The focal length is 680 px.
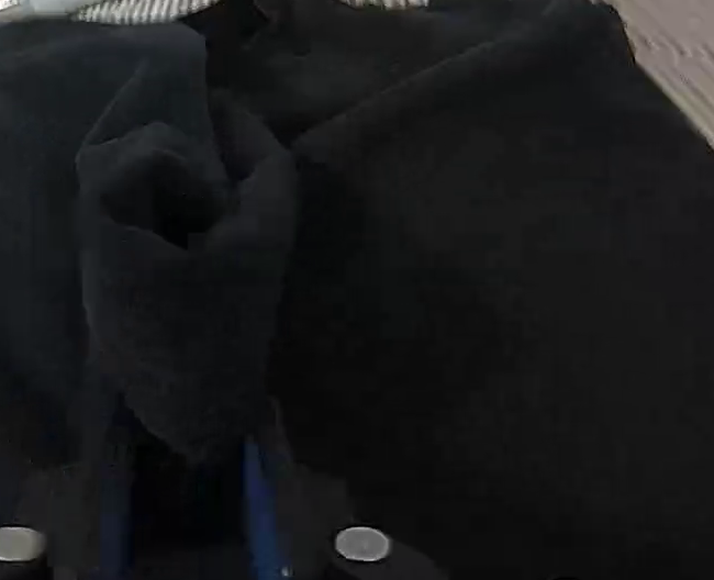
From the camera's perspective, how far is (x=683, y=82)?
0.943 feet

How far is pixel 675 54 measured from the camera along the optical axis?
0.303 meters

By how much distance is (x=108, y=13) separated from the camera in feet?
1.516

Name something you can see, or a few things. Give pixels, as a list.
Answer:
- garment (554,264)

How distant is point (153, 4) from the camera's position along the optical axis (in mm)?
454

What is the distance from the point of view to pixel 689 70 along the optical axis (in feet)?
0.961

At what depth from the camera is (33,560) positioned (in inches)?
2.79

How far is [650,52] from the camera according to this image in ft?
1.007

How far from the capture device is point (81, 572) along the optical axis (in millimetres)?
73
